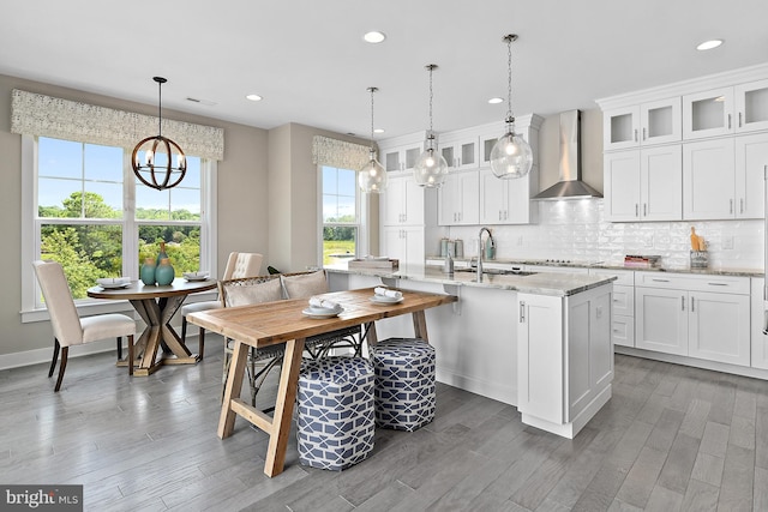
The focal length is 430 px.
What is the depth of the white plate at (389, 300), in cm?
285.5
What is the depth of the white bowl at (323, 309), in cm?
244.2
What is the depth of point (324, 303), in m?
2.492
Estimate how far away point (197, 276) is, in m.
4.346
